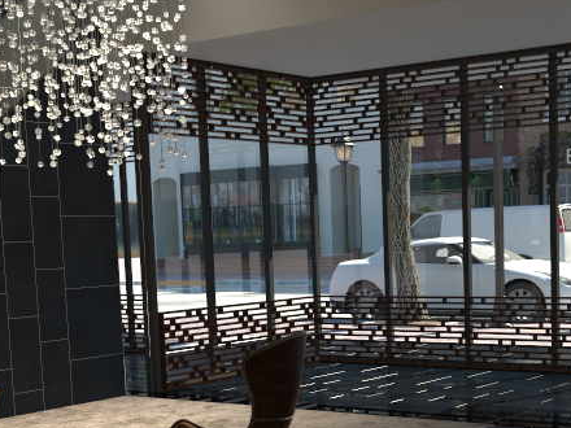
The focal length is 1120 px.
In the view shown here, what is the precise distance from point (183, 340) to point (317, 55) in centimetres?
270

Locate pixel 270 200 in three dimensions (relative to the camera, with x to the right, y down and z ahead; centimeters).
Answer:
(-14, -11, 1080)

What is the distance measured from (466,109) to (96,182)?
11.1ft

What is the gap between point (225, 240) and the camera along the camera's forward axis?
10.3m

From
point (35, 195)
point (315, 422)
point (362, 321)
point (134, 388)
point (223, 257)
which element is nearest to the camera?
point (315, 422)

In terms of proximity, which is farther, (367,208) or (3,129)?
(367,208)

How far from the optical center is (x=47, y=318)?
863 centimetres

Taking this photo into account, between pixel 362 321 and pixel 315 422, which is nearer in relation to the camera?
pixel 315 422

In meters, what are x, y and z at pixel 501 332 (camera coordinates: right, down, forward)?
(1.94, 1.06, 9.90)

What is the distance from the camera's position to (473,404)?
26.4 feet

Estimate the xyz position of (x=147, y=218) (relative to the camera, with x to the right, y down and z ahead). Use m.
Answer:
(-1.14, 0.05, 9.44)

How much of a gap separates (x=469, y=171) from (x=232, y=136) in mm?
2166

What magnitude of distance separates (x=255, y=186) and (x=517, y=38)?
111 inches

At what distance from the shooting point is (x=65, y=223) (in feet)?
28.9

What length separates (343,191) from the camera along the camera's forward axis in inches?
435

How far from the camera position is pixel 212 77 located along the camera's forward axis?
1023 cm

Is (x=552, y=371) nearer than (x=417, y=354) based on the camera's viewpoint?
Yes

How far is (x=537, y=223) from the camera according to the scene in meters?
9.76

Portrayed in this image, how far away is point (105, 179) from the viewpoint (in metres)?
9.18

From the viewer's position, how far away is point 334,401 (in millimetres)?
8465

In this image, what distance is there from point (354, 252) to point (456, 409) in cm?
333

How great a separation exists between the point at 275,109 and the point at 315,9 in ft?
8.63

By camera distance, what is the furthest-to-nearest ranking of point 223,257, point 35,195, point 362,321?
point 362,321 → point 223,257 → point 35,195
